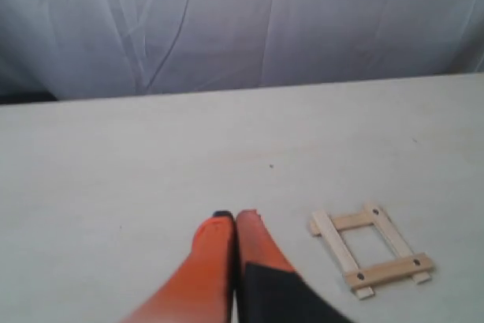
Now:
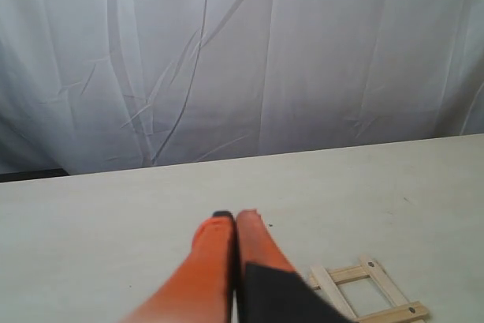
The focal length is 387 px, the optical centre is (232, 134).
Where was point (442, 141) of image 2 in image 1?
[459, 78]
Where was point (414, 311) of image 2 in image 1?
[418, 263]
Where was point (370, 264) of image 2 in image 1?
[374, 211]
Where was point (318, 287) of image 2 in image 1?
[319, 235]
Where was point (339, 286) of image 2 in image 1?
[341, 233]
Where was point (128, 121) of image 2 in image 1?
[118, 41]
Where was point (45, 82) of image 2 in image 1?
out of view
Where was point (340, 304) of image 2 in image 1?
[341, 253]
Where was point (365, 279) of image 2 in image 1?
[368, 226]
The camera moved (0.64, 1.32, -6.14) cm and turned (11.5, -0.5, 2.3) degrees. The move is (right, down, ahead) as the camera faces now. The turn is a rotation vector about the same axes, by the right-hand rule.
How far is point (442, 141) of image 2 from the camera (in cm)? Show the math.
Same point in image 1: (459, 78)
Lens distortion: small
With the camera's turn undone = (459, 78) rotated by (-11.5, 0.5, -2.3) degrees = (460, 147)
Shift in x = 460 - 442 = 18 px
Pixels from centre = 460 - 232 = 228 px
Depth = (focal length * move right - pixels from centre * move ahead) / shift = (387 * 0.64 - 228 * (-6.14)) / 18 = (247.68 - (-1399.92)) / 18 = 1647.6 / 18 = 91.5 cm
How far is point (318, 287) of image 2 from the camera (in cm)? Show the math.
Same point in image 1: (319, 235)
Lens distortion: small
With the camera's turn undone = (319, 235) rotated by (-11.5, 0.5, -2.3) degrees = (335, 320)
Shift in y = 320 - 287 = 33 px
Pixels from centre = 320 - 134 = 186 px
Depth = (focal length * move down - pixels from centre * move ahead) / shift = (387 * 1.32 - 186 * (-6.14)) / 33 = (510.84 - (-1142.04)) / 33 = 1652.88 / 33 = 50.1 cm
